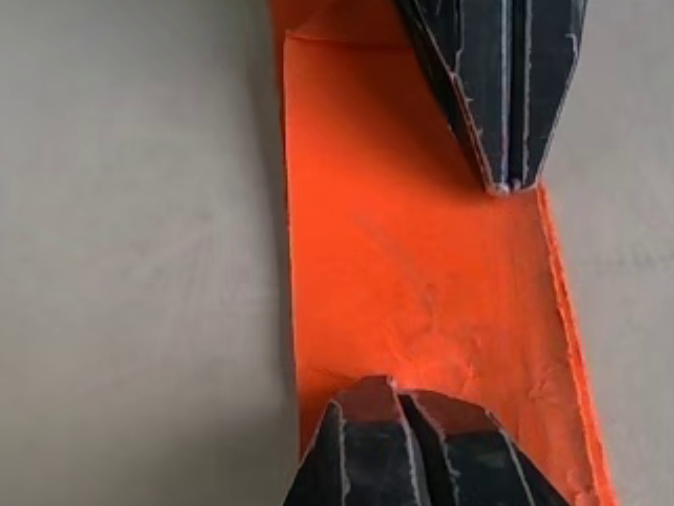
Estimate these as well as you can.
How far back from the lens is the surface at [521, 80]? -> Maybe 11.0 cm.
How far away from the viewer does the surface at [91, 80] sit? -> About 13.3 cm.
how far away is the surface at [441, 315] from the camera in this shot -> About 11.1 cm from the camera.
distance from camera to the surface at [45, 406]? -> Close to 10.9 cm.
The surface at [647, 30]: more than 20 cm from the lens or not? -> no
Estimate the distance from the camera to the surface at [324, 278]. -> That's 11.5 cm.
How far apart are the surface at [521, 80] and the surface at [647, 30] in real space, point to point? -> approx 3.5 cm
